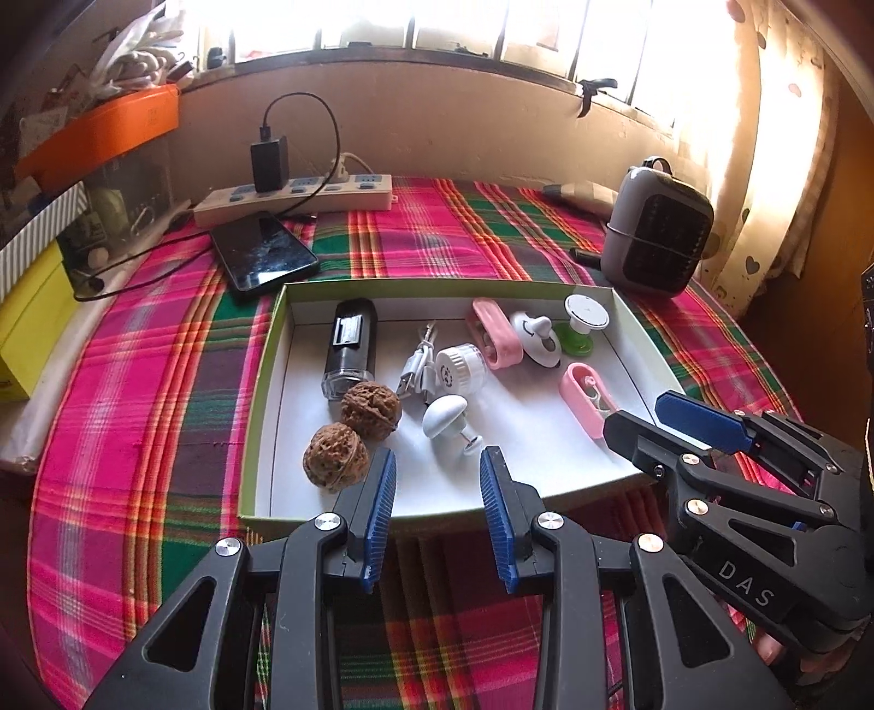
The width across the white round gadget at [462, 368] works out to 2.8 cm.
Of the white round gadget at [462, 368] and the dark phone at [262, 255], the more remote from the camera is the dark phone.
